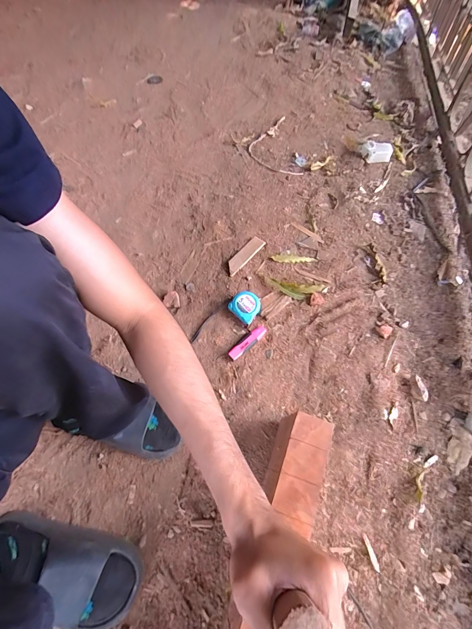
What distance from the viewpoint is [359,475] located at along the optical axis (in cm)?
53.5

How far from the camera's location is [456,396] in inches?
24.17

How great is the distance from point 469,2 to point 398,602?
1591 mm

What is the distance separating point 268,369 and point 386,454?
26.5cm

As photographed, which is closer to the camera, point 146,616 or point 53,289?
point 53,289

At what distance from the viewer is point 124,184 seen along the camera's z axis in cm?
94.2

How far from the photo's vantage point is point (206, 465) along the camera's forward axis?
29.2 centimetres

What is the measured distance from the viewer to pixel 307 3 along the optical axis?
73.39 inches

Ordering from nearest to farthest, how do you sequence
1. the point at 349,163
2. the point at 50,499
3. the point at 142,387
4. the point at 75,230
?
the point at 75,230 < the point at 142,387 < the point at 50,499 < the point at 349,163

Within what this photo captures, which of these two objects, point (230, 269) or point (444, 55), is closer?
point (230, 269)

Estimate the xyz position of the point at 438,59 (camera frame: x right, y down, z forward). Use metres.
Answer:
(0.833, -1.050, 1.225)

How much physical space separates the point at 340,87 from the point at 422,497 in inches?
58.29

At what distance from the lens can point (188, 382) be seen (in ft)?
1.075

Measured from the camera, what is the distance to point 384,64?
4.486 ft

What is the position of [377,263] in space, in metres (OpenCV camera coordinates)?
(0.362, -0.130, 0.763)

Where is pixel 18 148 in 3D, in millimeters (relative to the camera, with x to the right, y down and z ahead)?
(-161, -123, 220)

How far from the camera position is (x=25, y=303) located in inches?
8.03

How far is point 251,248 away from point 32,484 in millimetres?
668

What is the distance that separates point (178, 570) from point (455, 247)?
38.79 inches

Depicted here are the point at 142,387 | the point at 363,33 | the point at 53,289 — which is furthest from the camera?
the point at 363,33

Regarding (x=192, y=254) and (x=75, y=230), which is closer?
(x=75, y=230)

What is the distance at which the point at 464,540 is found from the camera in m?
0.500

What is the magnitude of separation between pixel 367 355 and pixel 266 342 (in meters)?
0.217
